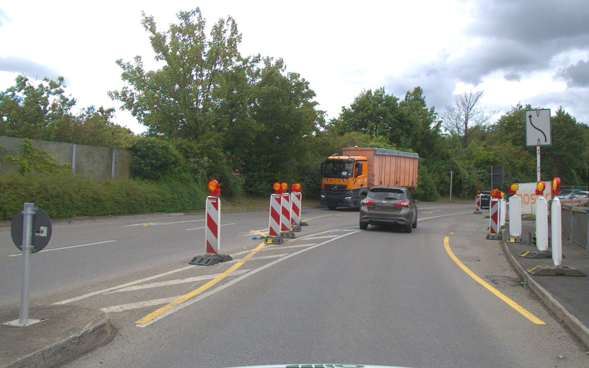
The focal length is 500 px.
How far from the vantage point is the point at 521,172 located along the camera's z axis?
200 ft

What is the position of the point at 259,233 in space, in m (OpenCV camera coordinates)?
(-1.16, 1.46, 14.58)

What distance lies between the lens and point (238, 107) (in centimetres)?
2888

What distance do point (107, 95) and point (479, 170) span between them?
40.8 m

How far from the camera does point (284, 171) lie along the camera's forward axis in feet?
106

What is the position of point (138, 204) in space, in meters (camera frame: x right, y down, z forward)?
(-6.26, 0.86, 19.29)

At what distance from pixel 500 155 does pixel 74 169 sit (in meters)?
49.3

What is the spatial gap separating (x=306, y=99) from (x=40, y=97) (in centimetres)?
2428

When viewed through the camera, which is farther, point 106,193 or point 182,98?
point 182,98

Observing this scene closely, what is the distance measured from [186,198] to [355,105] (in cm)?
3369

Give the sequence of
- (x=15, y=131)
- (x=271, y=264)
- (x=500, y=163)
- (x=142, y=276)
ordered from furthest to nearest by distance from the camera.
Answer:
(x=500, y=163)
(x=15, y=131)
(x=271, y=264)
(x=142, y=276)

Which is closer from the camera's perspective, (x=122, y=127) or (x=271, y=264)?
(x=271, y=264)

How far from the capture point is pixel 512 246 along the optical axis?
39.0 feet

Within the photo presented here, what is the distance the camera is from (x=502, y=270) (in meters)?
9.18

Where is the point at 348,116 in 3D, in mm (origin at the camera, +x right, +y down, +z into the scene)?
(5159, -6423, 51788)

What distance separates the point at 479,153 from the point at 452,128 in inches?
193

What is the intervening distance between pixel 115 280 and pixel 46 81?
45.8 feet

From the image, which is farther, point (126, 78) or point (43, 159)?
point (126, 78)

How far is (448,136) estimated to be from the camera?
60573mm

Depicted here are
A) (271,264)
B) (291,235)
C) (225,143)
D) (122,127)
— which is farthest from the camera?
(225,143)

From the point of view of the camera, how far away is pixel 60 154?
18.2 meters

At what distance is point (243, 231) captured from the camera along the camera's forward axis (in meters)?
14.8

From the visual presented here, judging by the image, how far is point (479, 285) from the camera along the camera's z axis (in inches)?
302
